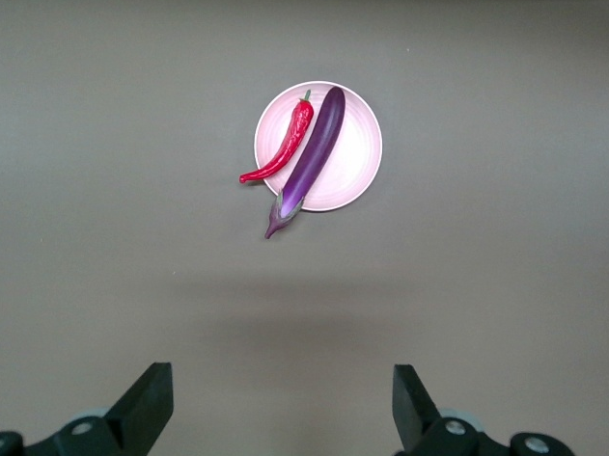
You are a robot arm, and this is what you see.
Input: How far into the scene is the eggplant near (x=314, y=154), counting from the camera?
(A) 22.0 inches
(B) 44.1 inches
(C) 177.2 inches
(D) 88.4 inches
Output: A
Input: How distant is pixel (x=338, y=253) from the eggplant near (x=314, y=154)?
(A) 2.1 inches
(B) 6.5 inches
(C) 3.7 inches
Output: B
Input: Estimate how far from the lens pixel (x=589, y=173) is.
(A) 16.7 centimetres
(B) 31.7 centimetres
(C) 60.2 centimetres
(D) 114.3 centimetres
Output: C
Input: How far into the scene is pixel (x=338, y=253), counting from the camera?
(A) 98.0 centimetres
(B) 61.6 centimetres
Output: B
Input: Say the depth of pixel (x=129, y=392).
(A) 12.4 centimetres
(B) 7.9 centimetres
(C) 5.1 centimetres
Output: A
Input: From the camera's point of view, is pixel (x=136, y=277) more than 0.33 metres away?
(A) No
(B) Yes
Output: B
